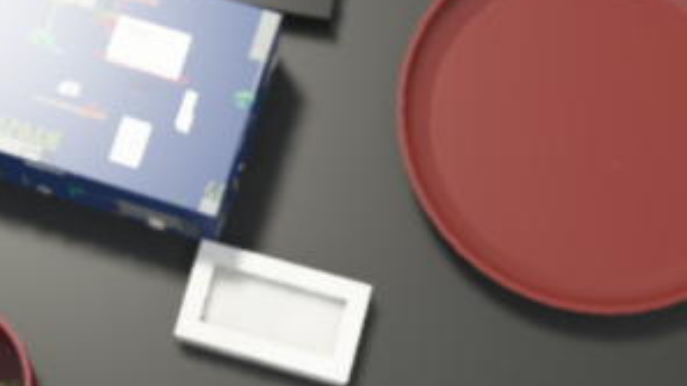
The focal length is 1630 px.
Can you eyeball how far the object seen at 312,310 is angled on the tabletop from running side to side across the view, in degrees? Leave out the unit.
15
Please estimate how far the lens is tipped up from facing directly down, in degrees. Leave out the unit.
15
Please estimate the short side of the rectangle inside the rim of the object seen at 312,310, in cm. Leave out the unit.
3
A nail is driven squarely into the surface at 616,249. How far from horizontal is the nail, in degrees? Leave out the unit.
90
